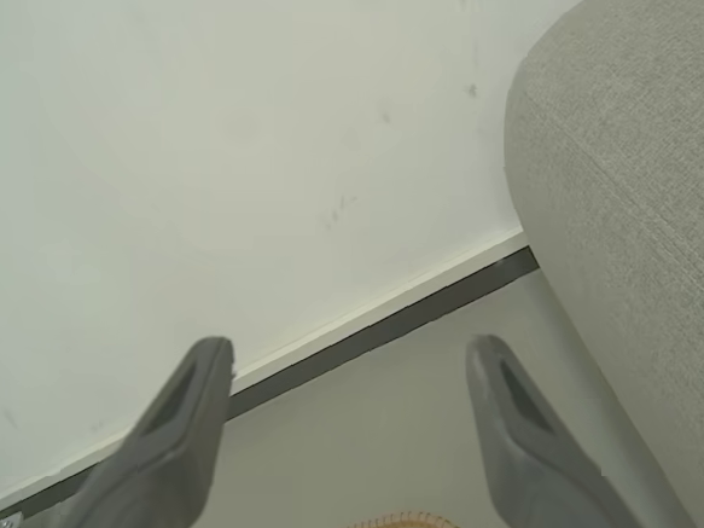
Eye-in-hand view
1. How far away does the spot at x=528, y=282 sit from the point where this was shot (centimeters)? Write numbers in words.
Seventy-one centimetres.
2. Pick the farther one: the spot at x=519, y=505 or the spot at x=193, y=166.
The spot at x=193, y=166.
3. What distance separates the spot at x=587, y=329 from the camera (centimeters)? Write numbers in words.
Thirty-nine centimetres.
4. Find the distance between the spot at x=24, y=56 and the camera. In centimeters, please. Write numbers in words.
Fifty-seven centimetres.
